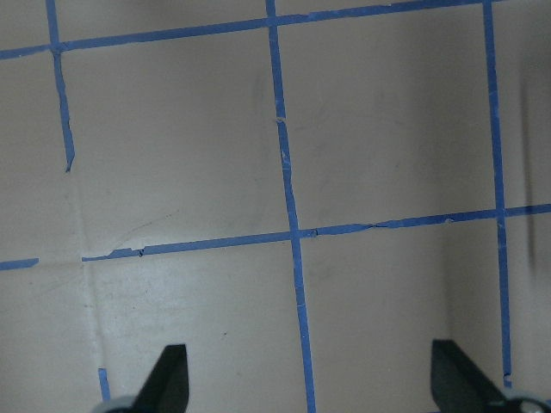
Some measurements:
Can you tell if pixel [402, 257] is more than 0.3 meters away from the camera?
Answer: yes
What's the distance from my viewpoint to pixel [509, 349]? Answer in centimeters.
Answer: Maybe 47.3 centimeters.
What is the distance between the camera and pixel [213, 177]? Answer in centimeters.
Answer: Approximately 45.6 centimeters.
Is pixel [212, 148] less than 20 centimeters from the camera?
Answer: no
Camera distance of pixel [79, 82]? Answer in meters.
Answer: Somewhere near 0.446 meters.
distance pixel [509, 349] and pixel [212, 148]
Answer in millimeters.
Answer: About 421 millimeters, straight-line.
